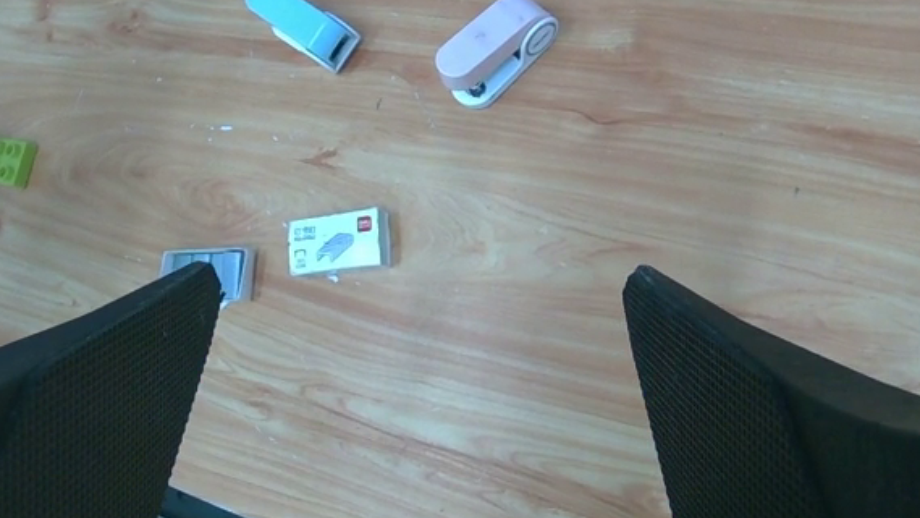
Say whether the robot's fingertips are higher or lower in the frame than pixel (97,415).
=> The robot's fingertips are higher in the frame.
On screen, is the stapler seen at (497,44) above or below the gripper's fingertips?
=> The stapler seen at (497,44) appears above the gripper's fingertips in the image.
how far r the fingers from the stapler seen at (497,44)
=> My estimate: 0.222 m.
